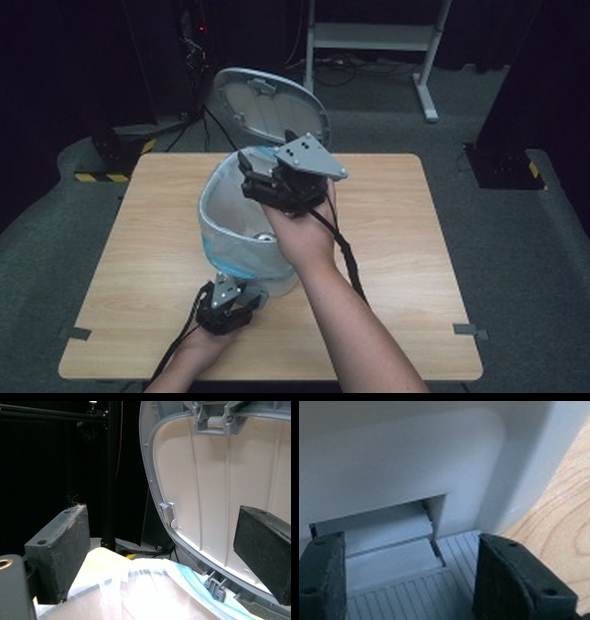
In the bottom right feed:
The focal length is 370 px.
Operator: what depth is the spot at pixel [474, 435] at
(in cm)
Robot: about 9.2 centimeters
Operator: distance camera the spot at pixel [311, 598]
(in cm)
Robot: about 6.8 centimeters
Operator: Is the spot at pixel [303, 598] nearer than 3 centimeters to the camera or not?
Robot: no
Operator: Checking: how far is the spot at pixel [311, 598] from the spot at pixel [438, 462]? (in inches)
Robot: about 1.8 inches
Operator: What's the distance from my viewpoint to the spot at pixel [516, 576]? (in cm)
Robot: about 8.4 centimeters
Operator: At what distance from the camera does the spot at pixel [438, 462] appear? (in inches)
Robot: about 3.7 inches
